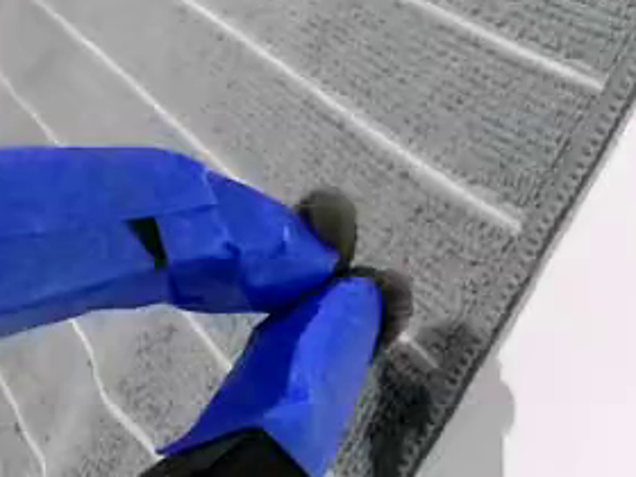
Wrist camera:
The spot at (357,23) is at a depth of 187 mm.
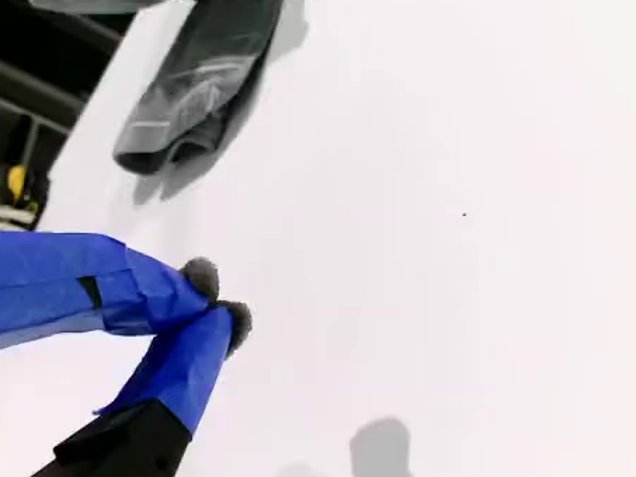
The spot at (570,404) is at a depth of 130 mm.
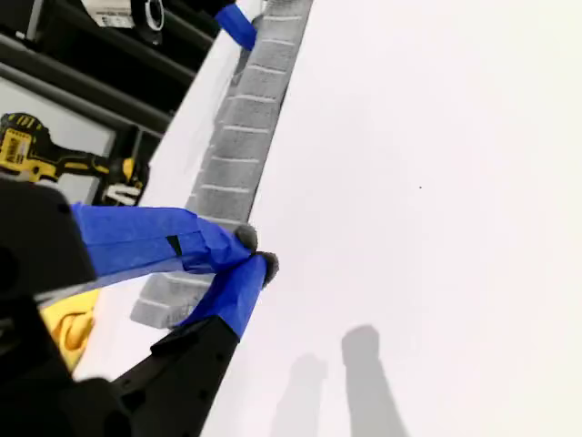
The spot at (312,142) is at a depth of 267 mm.
